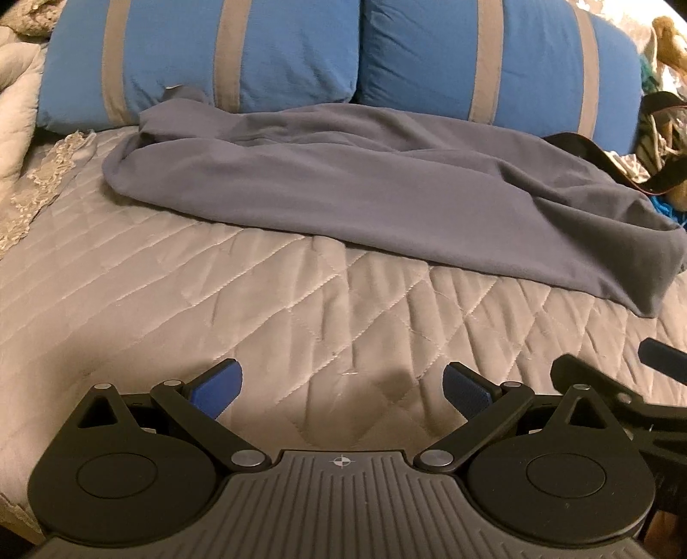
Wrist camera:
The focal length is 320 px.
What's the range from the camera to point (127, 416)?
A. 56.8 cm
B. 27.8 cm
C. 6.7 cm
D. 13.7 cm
C

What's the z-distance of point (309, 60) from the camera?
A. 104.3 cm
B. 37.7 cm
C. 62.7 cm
B

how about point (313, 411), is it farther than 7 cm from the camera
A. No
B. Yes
B

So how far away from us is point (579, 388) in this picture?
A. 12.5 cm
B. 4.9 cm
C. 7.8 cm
C

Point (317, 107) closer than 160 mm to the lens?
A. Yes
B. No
B

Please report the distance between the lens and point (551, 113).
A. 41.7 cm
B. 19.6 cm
A

